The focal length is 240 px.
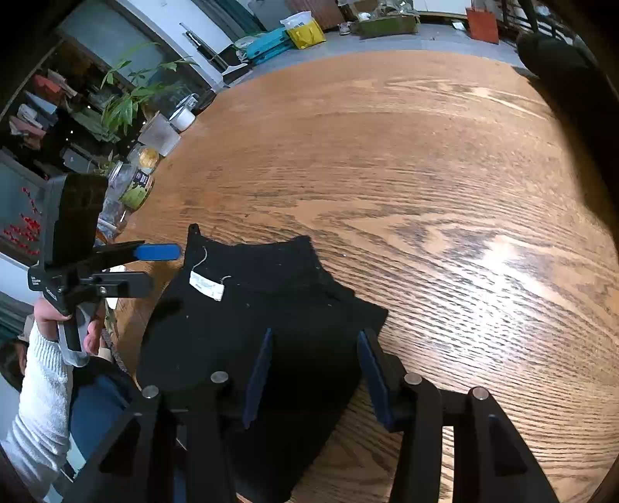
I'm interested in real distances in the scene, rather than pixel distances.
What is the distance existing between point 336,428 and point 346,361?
2.56 inches

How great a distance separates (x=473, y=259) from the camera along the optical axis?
0.19m

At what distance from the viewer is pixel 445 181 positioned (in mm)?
220

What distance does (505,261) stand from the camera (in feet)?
0.56

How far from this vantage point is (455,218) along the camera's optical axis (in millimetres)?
206

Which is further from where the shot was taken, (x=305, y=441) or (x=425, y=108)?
(x=425, y=108)

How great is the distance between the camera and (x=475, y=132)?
21.6 centimetres

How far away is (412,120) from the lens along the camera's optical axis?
0.26 meters

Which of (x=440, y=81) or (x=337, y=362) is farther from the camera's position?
(x=440, y=81)

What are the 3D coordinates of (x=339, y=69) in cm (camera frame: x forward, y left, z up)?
(37.4, -6.4, 41.4)

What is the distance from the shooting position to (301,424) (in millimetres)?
177

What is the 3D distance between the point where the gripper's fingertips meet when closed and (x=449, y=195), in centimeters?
20.3

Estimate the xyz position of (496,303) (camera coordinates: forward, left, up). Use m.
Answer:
(0.166, -0.172, -0.035)

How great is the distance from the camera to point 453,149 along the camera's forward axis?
22.5 cm

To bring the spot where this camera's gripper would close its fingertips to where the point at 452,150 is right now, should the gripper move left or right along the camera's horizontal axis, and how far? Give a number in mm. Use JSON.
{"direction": "right", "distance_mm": 172}

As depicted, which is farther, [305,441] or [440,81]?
[440,81]

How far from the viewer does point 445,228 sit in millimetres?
208

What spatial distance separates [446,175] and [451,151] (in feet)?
0.14

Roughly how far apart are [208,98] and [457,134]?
722 mm

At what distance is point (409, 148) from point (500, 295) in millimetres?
200

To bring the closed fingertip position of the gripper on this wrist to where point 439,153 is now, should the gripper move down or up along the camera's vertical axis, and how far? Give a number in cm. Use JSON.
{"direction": "up", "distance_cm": 17.2}

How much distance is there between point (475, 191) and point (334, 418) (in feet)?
0.87

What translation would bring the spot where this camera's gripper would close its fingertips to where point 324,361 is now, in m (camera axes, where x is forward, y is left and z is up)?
(0.062, -0.012, -0.046)

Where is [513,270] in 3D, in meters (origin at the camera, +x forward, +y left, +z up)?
(0.165, -0.195, -0.005)

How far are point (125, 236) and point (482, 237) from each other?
0.71 m
